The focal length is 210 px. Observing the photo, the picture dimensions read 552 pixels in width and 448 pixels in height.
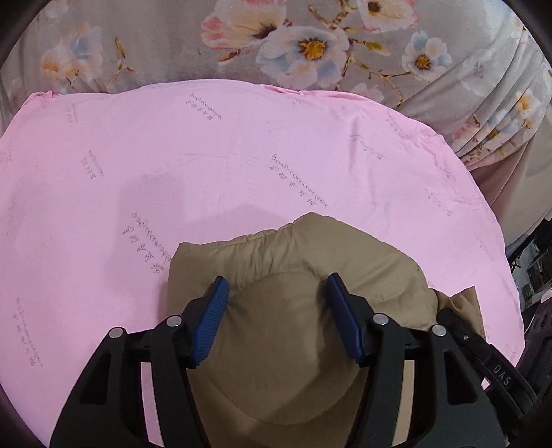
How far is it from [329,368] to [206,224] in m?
0.20

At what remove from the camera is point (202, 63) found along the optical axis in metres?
0.38

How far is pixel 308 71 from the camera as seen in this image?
0.43 m

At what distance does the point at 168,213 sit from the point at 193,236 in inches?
1.85

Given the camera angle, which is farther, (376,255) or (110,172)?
(110,172)

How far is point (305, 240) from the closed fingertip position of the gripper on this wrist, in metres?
0.03

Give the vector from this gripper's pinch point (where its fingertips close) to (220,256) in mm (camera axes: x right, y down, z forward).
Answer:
(-35, -13, 3)

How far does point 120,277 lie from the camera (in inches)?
7.00

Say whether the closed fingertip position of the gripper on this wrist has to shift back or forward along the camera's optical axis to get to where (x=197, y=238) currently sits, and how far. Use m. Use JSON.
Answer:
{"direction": "forward", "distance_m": 0.098}

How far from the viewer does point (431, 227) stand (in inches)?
12.60

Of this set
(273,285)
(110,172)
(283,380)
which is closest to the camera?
(283,380)

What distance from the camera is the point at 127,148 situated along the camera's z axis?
0.922ft

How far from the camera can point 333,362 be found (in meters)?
0.09

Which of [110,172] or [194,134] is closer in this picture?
[110,172]

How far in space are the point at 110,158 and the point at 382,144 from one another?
1.851 ft

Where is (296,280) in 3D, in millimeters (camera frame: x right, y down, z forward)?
(12, 32, 118)

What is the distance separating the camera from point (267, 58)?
1.296 feet

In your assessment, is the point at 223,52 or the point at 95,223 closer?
the point at 95,223

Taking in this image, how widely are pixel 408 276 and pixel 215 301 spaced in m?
0.13

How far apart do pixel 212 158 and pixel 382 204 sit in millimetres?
280

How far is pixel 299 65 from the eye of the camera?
417 millimetres

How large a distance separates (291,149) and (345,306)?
0.30m

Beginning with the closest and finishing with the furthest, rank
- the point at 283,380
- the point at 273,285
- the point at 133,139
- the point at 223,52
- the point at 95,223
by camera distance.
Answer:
the point at 283,380, the point at 273,285, the point at 95,223, the point at 133,139, the point at 223,52

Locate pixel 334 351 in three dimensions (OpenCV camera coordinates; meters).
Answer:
(0.030, 0.065, 0.091)

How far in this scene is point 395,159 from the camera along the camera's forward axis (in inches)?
16.46

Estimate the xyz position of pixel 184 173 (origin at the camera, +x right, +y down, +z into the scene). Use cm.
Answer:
(-13.0, -7.2, 27.7)

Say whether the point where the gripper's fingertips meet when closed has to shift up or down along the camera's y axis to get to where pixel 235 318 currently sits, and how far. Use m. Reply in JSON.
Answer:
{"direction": "down", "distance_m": 0.021}
